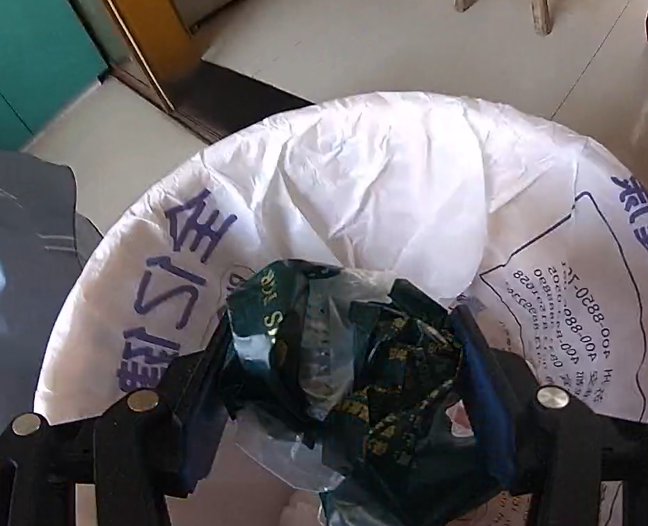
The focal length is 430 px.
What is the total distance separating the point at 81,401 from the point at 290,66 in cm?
116.1

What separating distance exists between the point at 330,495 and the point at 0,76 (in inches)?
70.88

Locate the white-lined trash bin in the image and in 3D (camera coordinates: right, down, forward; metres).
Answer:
[392,174], at (0.036, -0.047, 0.225)

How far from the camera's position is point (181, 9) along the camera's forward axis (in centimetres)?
138.8

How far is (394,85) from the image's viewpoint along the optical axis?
972 millimetres

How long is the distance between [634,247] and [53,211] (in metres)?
0.520

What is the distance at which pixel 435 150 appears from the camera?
0.204m

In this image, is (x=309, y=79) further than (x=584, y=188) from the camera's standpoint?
Yes

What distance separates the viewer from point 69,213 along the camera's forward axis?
0.447m

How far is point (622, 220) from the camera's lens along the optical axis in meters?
0.142

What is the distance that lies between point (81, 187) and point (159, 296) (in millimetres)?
1155

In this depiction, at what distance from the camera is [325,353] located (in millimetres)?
94

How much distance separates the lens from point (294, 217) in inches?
9.73

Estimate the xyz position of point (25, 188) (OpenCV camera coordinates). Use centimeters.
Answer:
(-32.9, -6.9, 38.2)

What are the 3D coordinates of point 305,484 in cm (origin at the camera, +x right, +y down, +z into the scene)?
(-0.5, 5.4, 9.4)

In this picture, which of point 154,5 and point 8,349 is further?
point 154,5

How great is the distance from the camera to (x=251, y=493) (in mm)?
241

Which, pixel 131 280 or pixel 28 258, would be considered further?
pixel 28 258
